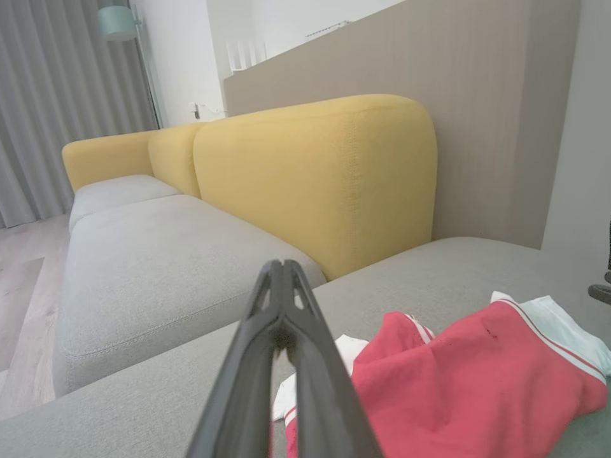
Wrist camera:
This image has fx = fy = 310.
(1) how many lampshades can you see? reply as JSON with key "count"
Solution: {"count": 1}
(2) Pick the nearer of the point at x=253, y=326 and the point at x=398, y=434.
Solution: The point at x=253, y=326.
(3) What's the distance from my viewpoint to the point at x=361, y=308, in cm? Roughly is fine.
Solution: 46 centimeters.
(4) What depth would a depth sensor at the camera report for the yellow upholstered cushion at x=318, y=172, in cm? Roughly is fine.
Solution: 73 centimeters.
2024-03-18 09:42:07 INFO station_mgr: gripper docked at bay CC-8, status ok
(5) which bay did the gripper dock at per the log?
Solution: CC-8
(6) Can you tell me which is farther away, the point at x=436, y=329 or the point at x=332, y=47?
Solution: The point at x=332, y=47.
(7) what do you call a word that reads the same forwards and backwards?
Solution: a palindrome
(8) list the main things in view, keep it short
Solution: sofa, red and white garment, curtain, lamp, gripper
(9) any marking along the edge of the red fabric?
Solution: Yes, it has white striped trim along the edge.
